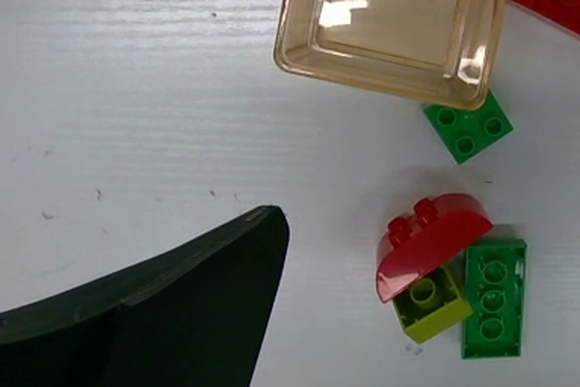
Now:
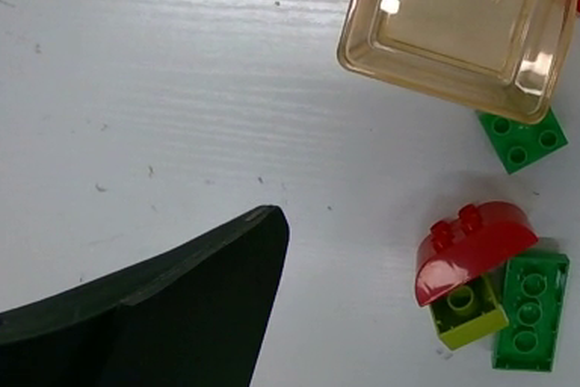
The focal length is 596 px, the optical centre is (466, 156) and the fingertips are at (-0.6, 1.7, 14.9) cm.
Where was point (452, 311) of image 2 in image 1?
[415, 305]
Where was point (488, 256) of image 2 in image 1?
[446, 247]
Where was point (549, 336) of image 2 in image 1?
[514, 321]
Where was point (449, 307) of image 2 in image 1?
[412, 301]
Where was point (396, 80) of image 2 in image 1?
[338, 79]
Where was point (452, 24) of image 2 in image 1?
[390, 23]
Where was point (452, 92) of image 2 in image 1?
[394, 87]
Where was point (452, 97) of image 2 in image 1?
[395, 91]
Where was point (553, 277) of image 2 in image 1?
[513, 262]
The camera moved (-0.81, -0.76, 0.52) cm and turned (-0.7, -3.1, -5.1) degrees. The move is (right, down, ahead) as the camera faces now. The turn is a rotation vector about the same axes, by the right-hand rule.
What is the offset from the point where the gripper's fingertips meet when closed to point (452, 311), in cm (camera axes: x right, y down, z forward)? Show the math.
Match in image 1: (415, 305)
Lens distortion: small
Without the rotation = (415, 305) rotated by (0.7, 3.1, 5.1) degrees = (435, 293)
Shift in y = 293 - 311 = -18 px
Pixels from centre = 293 - 156 = 137 px
Depth = (focal length · move down - pixels from centre · move ahead) / shift = (596 · (-0.76) - 137 · 0.52) / (-18) = (-452.96 - 71.24) / (-18) = -524.2 / (-18) = 29.1 cm
Right of the camera = (x - centre x) · depth / focal length = (452 - 466) · 29.1 / 596 = -0.7 cm
Down from the camera = (y - centre y) · depth / focal length = (311 - 156) · 29.1 / 596 = 7.6 cm
Offset = (right, down, depth) - fingertips = (-0.7, 7.6, 29.1) - (-0.6, 1.7, 14.9) = (-0.1, 5.9, 14.2) cm
Would closing now pinch that exact spot? no
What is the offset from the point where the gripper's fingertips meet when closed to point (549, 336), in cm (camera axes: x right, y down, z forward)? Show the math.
Match in image 1: (514, 321)
Lens distortion: small
Without the rotation = (514, 321) rotated by (0.7, 3.1, 5.1) degrees = (532, 319)
Shift in x = 532 - 549 = -17 px
Pixels from centre = 532 - 466 = 66 px
Depth = (focal length · move right - pixels from centre · move ahead) / shift = (596 · (-0.81) - 66 · 0.52) / (-17) = (-482.76 - 34.32) / (-17) = -517.08 / (-17) = 30.4 cm
Right of the camera = (x - centre x) · depth / focal length = (549 - 466) · 30.4 / 596 = 4.2 cm
Down from the camera = (y - centre y) · depth / focal length = (336 - 156) · 30.4 / 596 = 9.2 cm
Offset = (right, down, depth) - fingertips = (4.2, 9.2, 30.4) - (-0.6, 1.7, 14.9) = (4.8, 7.5, 15.5) cm
Would closing now pinch that exact spot? no
